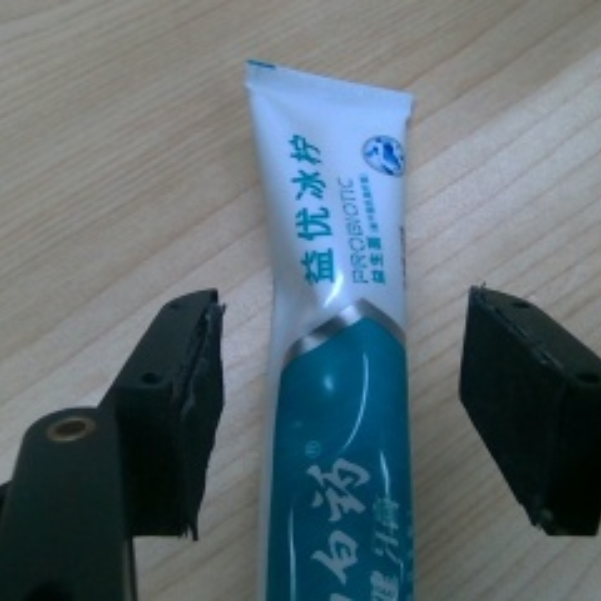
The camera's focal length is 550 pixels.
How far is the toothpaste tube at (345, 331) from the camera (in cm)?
13.4
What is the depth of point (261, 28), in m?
0.161
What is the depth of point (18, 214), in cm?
15.7
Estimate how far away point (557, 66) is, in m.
0.150
